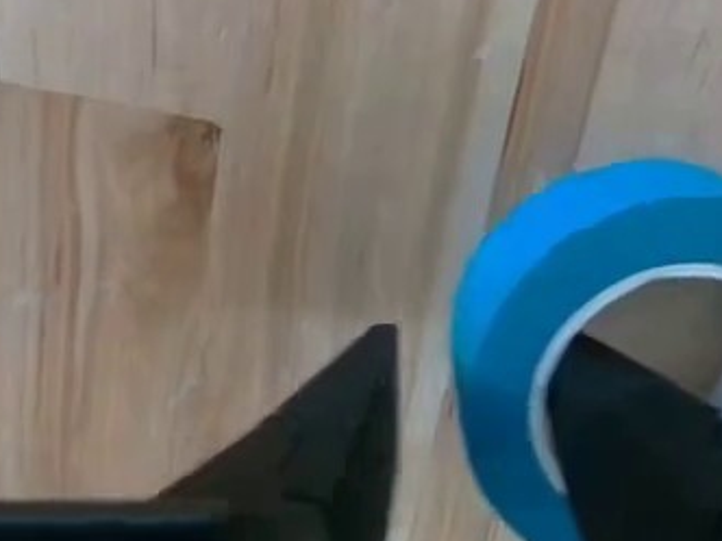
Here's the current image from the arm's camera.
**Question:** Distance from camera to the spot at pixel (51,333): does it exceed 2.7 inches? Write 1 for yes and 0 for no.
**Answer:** 1

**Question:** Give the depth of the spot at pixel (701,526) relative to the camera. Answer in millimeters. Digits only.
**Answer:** 58

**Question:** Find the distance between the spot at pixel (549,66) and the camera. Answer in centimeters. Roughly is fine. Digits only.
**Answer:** 11

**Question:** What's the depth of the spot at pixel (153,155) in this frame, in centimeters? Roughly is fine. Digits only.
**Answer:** 11

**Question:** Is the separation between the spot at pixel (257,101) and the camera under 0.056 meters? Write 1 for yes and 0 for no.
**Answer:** 0

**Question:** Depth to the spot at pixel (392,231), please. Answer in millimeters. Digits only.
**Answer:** 115

